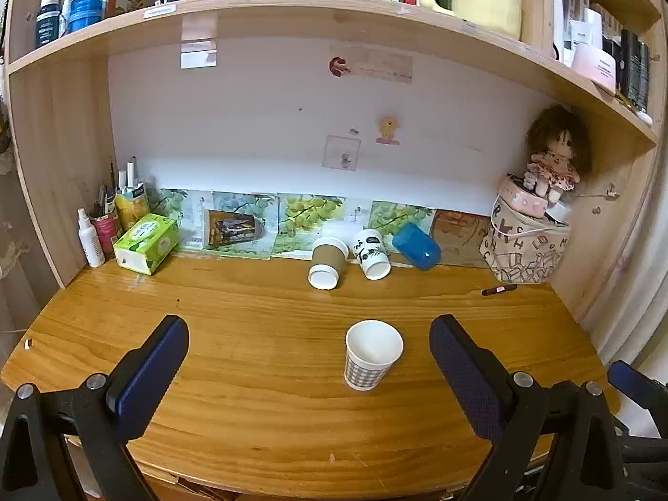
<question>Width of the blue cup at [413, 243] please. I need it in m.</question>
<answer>0.068</answer>
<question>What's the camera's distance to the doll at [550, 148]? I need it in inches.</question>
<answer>18.3</answer>
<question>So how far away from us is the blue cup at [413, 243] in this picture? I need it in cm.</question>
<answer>60.9</answer>
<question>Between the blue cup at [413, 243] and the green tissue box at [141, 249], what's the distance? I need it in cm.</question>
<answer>55.4</answer>
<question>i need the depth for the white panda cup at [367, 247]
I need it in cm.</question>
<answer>56.3</answer>
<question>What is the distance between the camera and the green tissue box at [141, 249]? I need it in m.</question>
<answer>0.496</answer>
